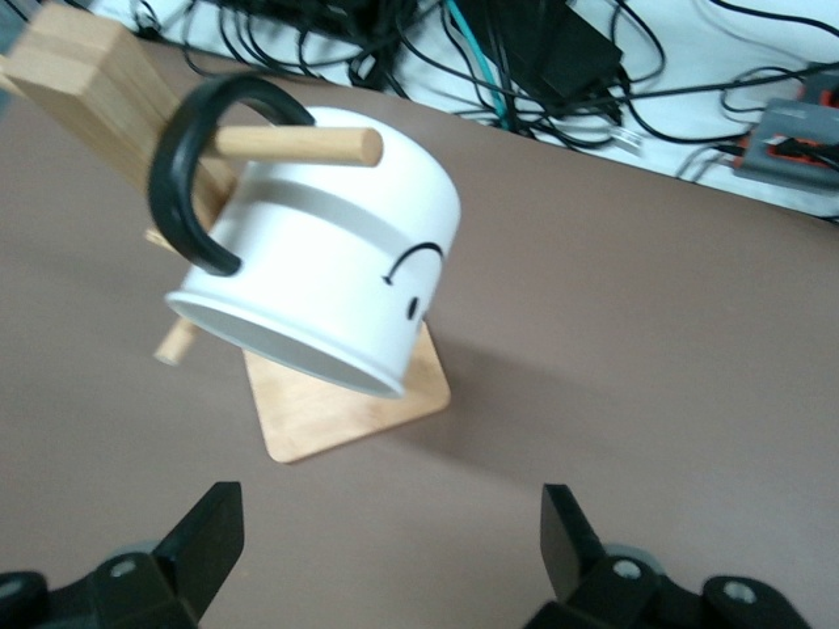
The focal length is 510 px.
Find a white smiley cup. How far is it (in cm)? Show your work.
Pixel: (319, 262)
Edge pixels: (149, 179), (436, 280)
Apparent size = √((436 - 149)² + (280 - 179)²) = 304 px
True size ≈ 10.2 cm
Distance from the camera = focal length · true size / apparent size = 510 · 10.2 / 304 = 17.1 cm
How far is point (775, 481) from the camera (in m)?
0.404
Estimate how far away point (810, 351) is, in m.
0.431
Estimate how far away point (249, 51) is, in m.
0.547
